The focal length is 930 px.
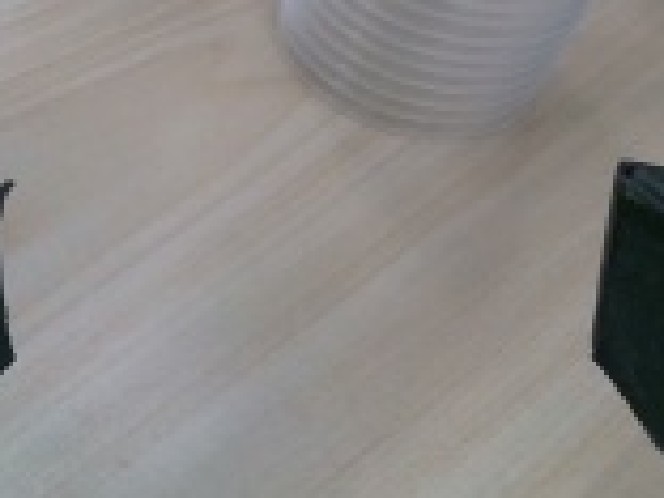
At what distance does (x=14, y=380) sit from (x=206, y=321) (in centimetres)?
3.8

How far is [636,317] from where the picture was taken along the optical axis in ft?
0.33

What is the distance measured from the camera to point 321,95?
220 millimetres

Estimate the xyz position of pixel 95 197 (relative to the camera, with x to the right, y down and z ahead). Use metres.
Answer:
(-0.050, -0.011, 0.189)

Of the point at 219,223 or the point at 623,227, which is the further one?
the point at 219,223

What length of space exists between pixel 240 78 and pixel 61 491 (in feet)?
0.35

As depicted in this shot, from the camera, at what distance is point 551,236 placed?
0.21 m

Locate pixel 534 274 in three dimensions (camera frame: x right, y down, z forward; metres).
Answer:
(0.043, 0.005, 0.208)

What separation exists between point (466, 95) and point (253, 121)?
0.05m

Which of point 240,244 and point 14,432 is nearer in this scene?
point 14,432

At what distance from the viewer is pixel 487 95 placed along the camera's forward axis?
21.4 centimetres

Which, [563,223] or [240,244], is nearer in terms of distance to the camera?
[240,244]

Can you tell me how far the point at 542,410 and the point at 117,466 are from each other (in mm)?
83

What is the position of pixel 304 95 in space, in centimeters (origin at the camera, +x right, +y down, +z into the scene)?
(-0.7, -3.7, 22.0)

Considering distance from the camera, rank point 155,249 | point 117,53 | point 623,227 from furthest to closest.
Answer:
point 117,53, point 155,249, point 623,227

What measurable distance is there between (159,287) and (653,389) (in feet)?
0.35

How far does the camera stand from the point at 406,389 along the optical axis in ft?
0.60

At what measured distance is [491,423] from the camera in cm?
18.4

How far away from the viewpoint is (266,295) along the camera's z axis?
0.19 m

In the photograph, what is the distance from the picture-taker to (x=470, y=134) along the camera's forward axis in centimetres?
22.4

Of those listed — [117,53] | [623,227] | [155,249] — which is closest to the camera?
[623,227]

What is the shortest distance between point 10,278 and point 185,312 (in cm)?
3.4

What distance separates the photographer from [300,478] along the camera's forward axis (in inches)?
6.61
